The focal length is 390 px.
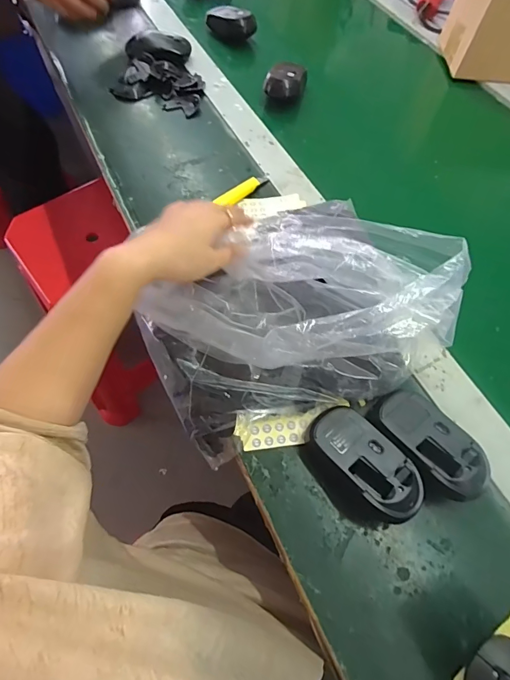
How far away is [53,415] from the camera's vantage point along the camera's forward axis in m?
0.30

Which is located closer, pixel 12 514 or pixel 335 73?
pixel 12 514

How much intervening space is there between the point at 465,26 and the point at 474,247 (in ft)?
2.21

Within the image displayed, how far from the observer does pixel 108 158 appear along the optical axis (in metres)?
0.52

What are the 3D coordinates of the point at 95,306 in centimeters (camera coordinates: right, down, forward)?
(-12.4, -2.7, 30.2)

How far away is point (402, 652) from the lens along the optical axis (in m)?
0.30

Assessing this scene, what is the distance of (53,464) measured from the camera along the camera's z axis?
10.73 inches

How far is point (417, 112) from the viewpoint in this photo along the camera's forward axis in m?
0.77

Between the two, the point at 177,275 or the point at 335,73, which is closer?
the point at 177,275

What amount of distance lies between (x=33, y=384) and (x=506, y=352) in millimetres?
1337

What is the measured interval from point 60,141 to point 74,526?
1.08 meters

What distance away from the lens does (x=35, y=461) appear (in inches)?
10.43

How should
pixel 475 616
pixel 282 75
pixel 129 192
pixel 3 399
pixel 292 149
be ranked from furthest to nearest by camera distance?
pixel 292 149
pixel 282 75
pixel 129 192
pixel 475 616
pixel 3 399

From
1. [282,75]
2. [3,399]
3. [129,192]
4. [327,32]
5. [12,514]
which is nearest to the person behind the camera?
[12,514]

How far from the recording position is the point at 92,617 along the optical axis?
0.636 feet

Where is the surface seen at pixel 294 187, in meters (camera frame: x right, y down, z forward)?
(0.053, -0.205, 0.517)

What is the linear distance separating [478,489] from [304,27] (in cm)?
115.4

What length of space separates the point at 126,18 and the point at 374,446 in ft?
3.07

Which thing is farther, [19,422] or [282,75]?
[282,75]

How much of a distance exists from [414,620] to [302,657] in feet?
0.33

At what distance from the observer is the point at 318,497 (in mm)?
348

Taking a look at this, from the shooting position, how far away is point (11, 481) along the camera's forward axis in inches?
9.12

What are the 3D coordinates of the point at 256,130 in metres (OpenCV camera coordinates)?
(0.001, -0.312, 0.569)
